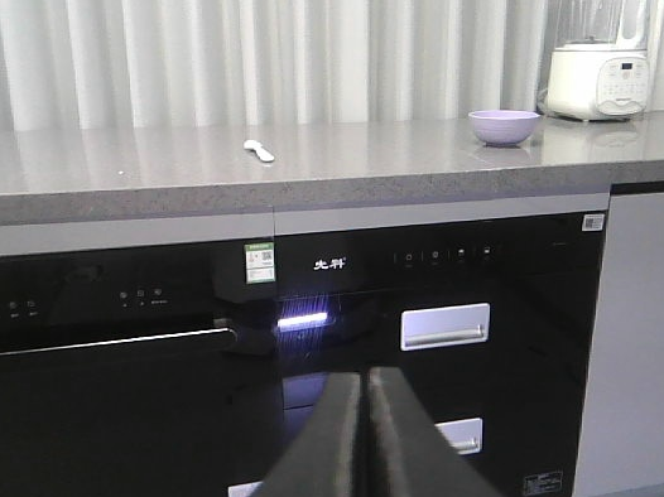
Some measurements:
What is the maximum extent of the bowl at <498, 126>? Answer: About 0.12 meters.
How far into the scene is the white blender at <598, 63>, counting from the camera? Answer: The depth is 1.44 meters.
